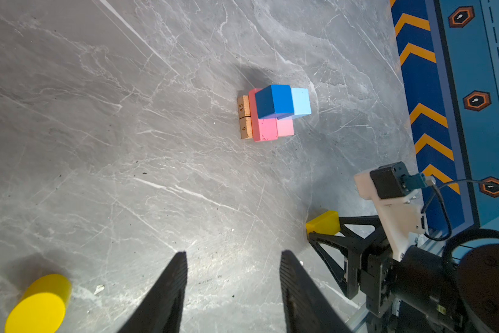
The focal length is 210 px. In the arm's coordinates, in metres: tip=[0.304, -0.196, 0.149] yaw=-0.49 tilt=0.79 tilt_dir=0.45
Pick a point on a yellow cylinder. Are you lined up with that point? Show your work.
Yellow cylinder: at (37, 315)
Going straight down, the gripper lands at: (164, 217)
Offset right in the image ≈ -0.086 m
Offset up in the image ≈ -0.047 m
Image right, in the arm's axes = (cos(yaw), sin(yaw)) = (cos(-0.49), sin(-0.49)) = (0.882, -0.471)
Image up, in the arm's axes = (-sin(yaw), cos(yaw)) = (0.471, 0.882)
Move = offset right * image right + offset up * image up = -0.086 * (0.882, -0.471) + (-0.047) * (0.471, 0.882) = (-0.098, -0.001) m
Target = tip + move = (0.304, -0.196) + (-0.098, -0.001) = (0.206, -0.197) m
Distance to move = sqrt((-0.098)^2 + (-0.001)^2) = 0.098 m
Lined up (within 0.02 m)? 0.098 >= 0.02, so no
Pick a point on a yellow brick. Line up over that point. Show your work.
Yellow brick: at (245, 121)
Going straight down, the gripper lands at: (164, 217)
Offset right in the image ≈ 0.091 m
Offset up in the image ≈ 0.102 m
Image right, in the arm's axes = (cos(yaw), sin(yaw)) = (cos(-0.49), sin(-0.49)) = (0.882, -0.471)
Image up, in the arm's axes = (-sin(yaw), cos(yaw)) = (0.471, 0.882)
Move = offset right * image right + offset up * image up = 0.091 * (0.882, -0.471) + 0.102 * (0.471, 0.882) = (0.128, 0.047) m
Target = tip + move = (0.304, -0.196) + (0.128, 0.047) = (0.432, -0.149) m
Distance to move = sqrt(0.128^2 + 0.047^2) = 0.136 m
Lined up to begin with (within 0.02 m)? 0.136 >= 0.02, so no
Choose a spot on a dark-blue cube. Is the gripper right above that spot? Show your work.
Dark-blue cube: at (273, 97)
Going straight down, the gripper lands at: (164, 217)
Offset right in the image ≈ 0.094 m
Offset up in the image ≈ 0.116 m
Image right, in the arm's axes = (cos(yaw), sin(yaw)) = (cos(-0.49), sin(-0.49)) = (0.882, -0.471)
Image up, in the arm's axes = (-sin(yaw), cos(yaw)) = (0.471, 0.882)
Move = offset right * image right + offset up * image up = 0.094 * (0.882, -0.471) + 0.116 * (0.471, 0.882) = (0.138, 0.058) m
Target = tip + move = (0.304, -0.196) + (0.138, 0.058) = (0.442, -0.138) m
Distance to move = sqrt(0.138^2 + 0.058^2) = 0.150 m
Lined up (within 0.02 m)? 0.150 >= 0.02, so no
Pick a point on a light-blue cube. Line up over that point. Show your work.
Light-blue cube: at (301, 105)
Going straight down, the gripper lands at: (164, 217)
Offset right in the image ≈ 0.139 m
Offset up in the image ≈ 0.116 m
Image right, in the arm's axes = (cos(yaw), sin(yaw)) = (cos(-0.49), sin(-0.49)) = (0.882, -0.471)
Image up, in the arm's axes = (-sin(yaw), cos(yaw)) = (0.471, 0.882)
Move = offset right * image right + offset up * image up = 0.139 * (0.882, -0.471) + 0.116 * (0.471, 0.882) = (0.177, 0.037) m
Target = tip + move = (0.304, -0.196) + (0.177, 0.037) = (0.481, -0.159) m
Distance to move = sqrt(0.177^2 + 0.037^2) = 0.181 m
Lined up to begin with (within 0.02 m)? 0.181 >= 0.02, so no
